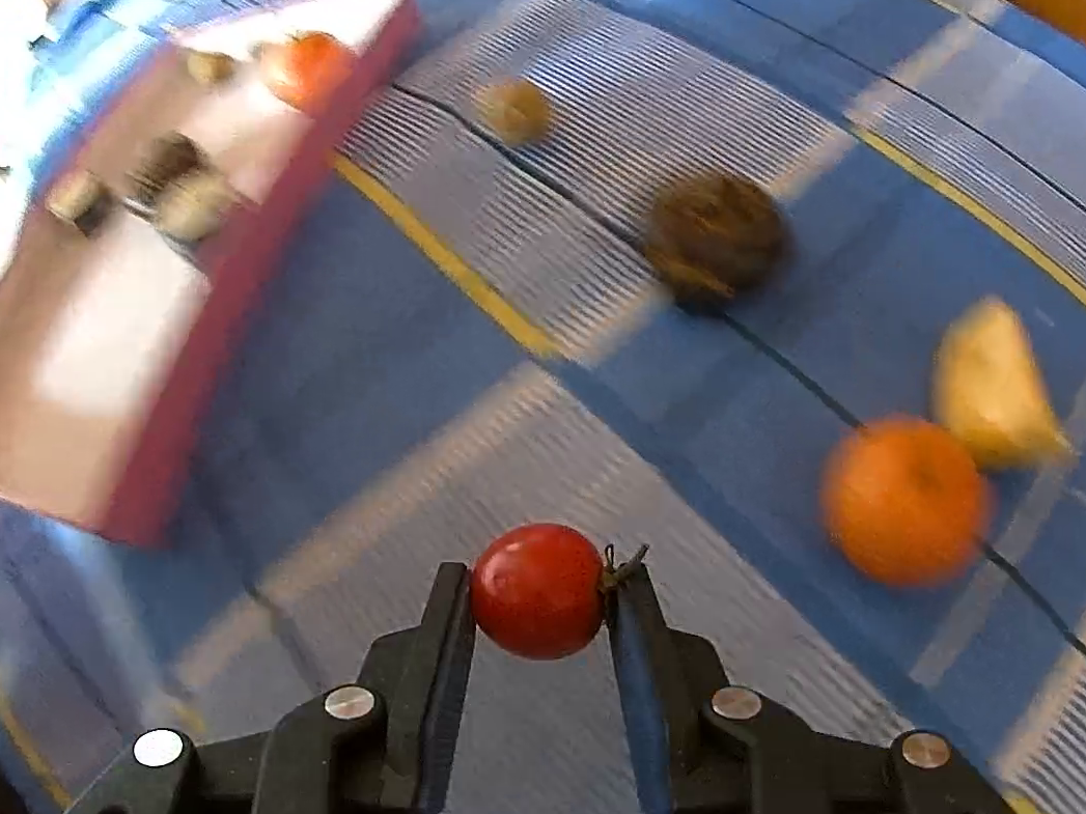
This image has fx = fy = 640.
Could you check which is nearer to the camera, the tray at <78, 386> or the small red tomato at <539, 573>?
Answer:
The small red tomato sits closer.
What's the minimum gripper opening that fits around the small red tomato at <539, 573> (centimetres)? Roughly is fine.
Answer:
Maybe 2 cm.
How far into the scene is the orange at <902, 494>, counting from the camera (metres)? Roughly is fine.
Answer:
The orange at <902, 494> sits about 0.12 m away.
